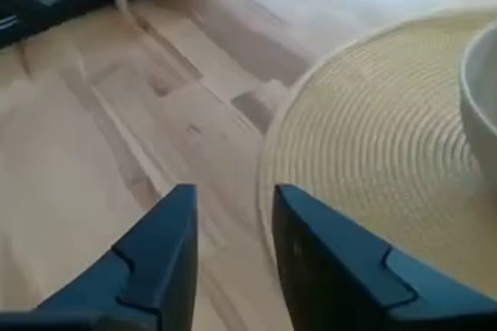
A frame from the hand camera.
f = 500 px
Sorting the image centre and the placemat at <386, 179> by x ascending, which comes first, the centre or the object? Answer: the centre
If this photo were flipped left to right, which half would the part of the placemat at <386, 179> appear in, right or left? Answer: left
